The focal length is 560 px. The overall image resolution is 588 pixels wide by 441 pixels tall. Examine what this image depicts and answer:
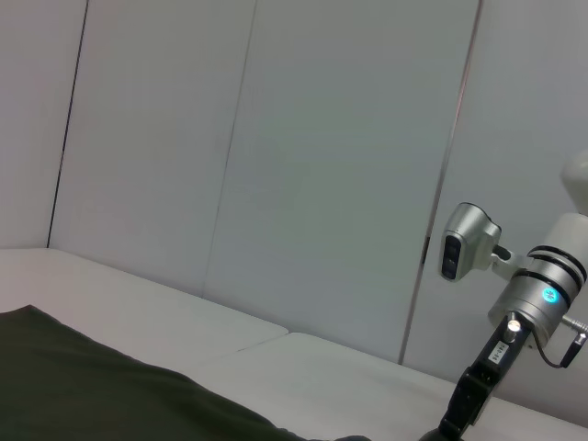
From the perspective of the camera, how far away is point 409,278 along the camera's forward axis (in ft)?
2.685

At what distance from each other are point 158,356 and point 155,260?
1.225 feet

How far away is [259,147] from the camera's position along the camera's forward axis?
36.10 inches

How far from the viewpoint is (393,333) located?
828 millimetres

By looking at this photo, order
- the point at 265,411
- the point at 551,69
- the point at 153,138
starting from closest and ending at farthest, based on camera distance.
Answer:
the point at 265,411 → the point at 551,69 → the point at 153,138

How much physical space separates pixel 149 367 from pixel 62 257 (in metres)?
0.530

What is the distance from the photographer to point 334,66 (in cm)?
86.2

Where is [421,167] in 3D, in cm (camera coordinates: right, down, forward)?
(19.3, -8.0, 81.0)

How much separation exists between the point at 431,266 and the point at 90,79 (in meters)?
0.707

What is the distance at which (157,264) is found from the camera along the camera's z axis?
1003mm

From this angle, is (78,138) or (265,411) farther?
(78,138)

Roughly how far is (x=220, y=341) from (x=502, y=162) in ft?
1.479

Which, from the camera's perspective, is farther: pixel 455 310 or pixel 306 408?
pixel 455 310

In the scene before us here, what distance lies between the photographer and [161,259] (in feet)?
3.280

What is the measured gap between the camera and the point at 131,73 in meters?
1.016

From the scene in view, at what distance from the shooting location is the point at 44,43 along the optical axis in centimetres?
99.3

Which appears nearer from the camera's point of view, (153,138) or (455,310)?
(455,310)

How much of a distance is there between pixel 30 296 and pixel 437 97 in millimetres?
632

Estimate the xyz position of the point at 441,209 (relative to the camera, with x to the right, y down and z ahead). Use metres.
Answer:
(0.219, -0.020, 0.799)

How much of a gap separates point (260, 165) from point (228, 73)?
166 millimetres

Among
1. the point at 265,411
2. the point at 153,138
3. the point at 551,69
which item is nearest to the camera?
the point at 265,411

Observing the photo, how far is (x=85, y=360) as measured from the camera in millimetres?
592

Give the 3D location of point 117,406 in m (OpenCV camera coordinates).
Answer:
(-0.153, 0.165, 0.507)
